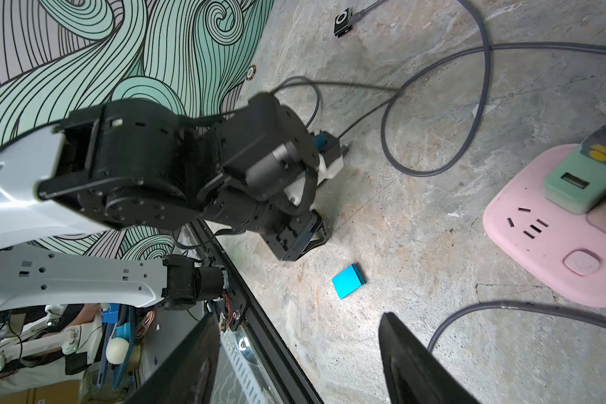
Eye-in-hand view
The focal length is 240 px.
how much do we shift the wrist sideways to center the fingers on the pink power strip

Right by 20.4 centimeters.

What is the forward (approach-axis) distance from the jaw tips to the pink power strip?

About 8.2 centimeters.

